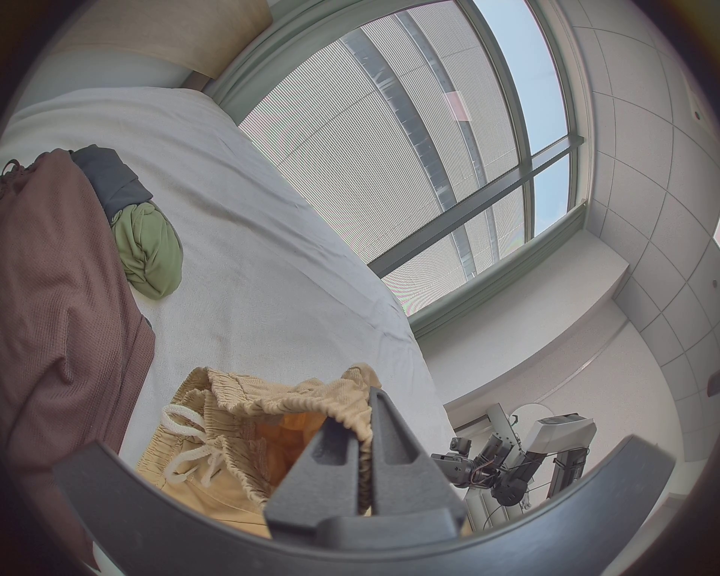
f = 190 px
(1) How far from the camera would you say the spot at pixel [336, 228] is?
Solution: about 133.9 centimeters
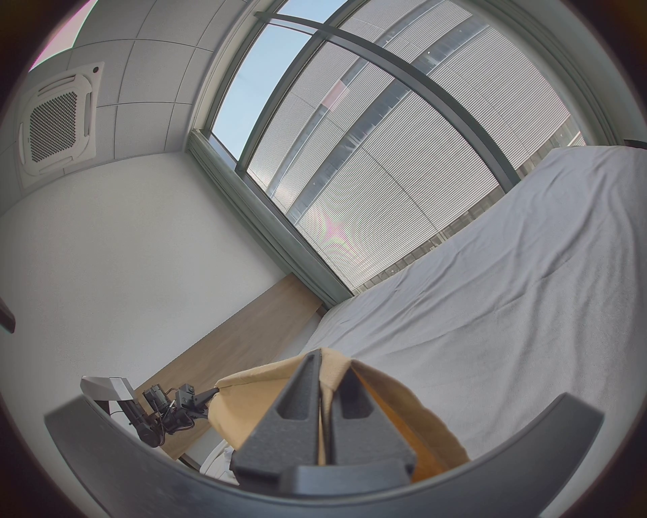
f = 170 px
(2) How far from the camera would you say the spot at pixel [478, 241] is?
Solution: about 57.3 centimeters
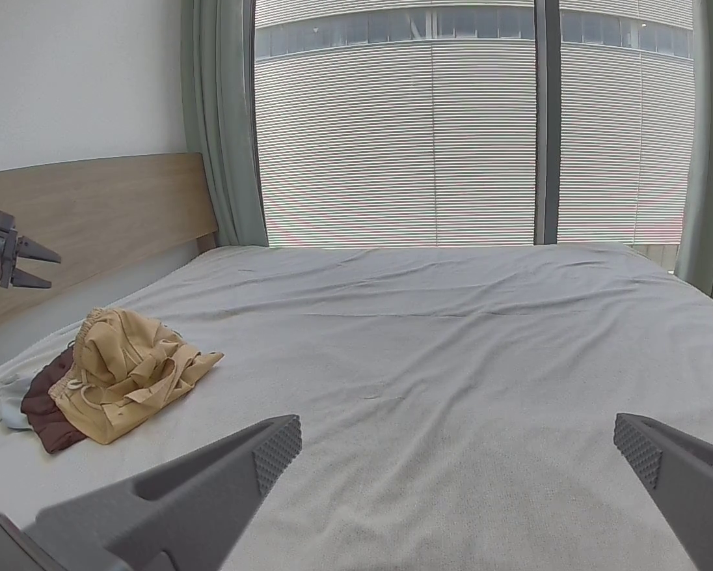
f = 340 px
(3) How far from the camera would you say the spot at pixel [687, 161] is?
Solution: about 97.9 centimeters
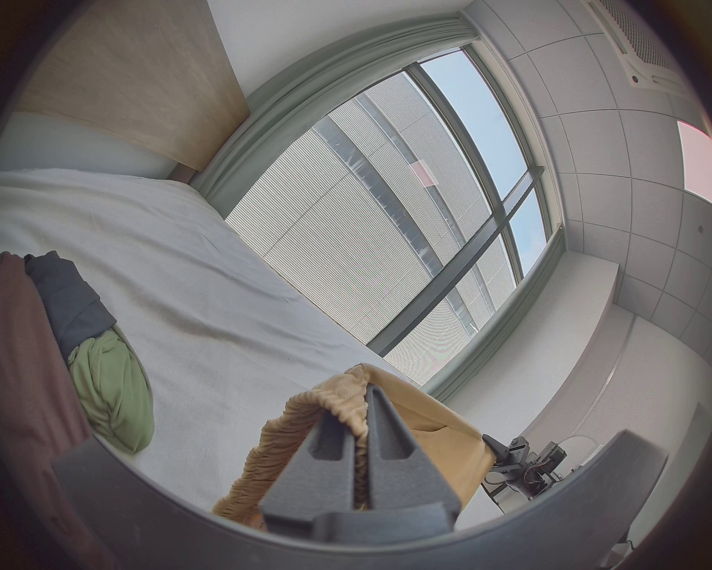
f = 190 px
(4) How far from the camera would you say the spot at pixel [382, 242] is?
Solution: about 126.7 centimeters
